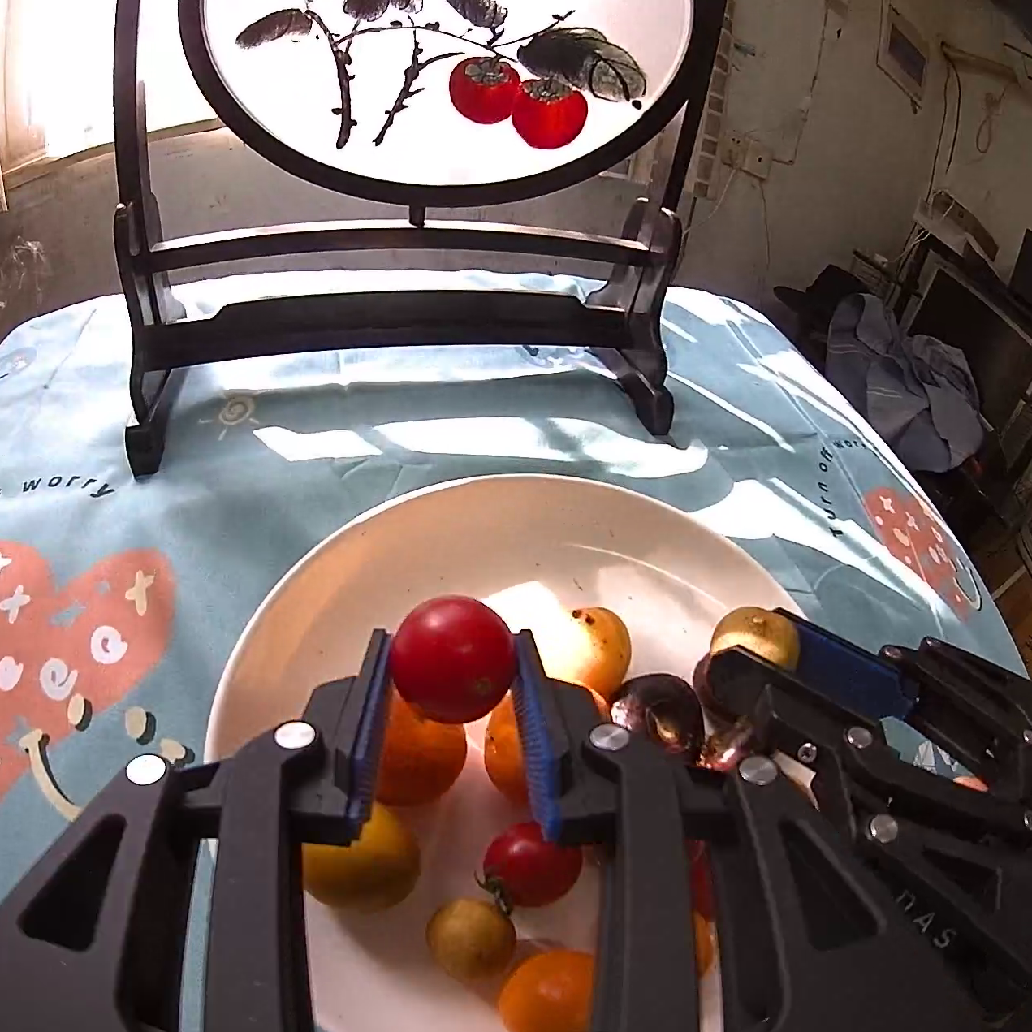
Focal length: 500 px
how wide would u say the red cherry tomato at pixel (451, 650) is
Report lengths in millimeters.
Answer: Best guess: 28 millimeters.
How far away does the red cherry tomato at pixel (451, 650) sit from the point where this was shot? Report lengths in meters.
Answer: 0.102 meters or so.
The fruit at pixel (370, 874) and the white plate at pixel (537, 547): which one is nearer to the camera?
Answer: The fruit.
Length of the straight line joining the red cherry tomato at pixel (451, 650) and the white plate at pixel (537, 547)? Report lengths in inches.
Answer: My estimate is 5.3 inches.
